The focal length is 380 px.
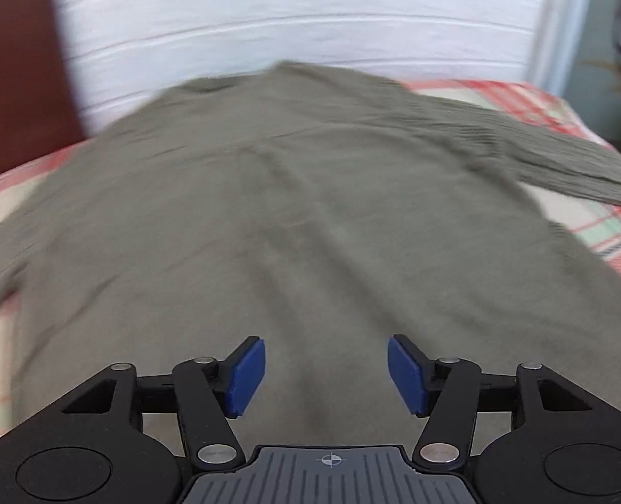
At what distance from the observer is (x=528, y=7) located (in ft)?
1.674

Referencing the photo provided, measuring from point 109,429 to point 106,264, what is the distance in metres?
0.244

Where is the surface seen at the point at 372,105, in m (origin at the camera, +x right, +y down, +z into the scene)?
(0.070, -0.170, 0.413)

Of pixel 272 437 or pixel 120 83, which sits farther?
pixel 120 83

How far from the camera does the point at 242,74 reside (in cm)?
47.8

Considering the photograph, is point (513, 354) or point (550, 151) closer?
point (513, 354)

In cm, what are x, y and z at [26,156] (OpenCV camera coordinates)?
(-40.5, -13.4, 41.2)

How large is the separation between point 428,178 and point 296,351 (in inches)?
8.06

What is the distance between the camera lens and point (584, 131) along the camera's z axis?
449mm

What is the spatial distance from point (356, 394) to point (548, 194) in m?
0.300

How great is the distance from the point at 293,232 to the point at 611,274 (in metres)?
0.280

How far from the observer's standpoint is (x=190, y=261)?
27.3 centimetres

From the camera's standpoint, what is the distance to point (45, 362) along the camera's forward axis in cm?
21.1

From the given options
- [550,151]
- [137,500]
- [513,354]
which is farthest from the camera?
[550,151]

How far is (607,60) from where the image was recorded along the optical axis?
615 mm

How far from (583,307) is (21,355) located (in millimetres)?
425

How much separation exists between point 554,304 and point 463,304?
77mm

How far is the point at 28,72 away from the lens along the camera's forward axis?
342 mm

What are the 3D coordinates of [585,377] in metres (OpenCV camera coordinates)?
(0.183, 0.085, 0.194)

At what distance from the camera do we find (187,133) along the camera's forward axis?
38.3 cm

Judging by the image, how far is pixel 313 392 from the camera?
0.205 metres

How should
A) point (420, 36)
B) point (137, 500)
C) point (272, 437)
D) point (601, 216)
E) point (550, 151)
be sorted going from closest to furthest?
point (137, 500), point (272, 437), point (601, 216), point (550, 151), point (420, 36)
